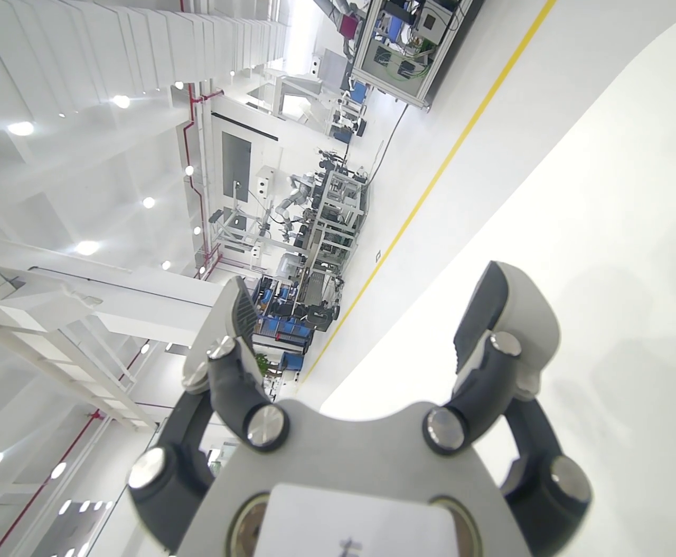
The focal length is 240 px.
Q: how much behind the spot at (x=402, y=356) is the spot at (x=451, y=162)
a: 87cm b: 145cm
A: b
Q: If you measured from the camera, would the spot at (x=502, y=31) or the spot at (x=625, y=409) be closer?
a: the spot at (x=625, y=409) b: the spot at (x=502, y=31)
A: a
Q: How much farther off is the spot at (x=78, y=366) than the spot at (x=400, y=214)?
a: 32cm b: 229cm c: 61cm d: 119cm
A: b
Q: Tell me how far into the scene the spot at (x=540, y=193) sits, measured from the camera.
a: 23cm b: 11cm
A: a
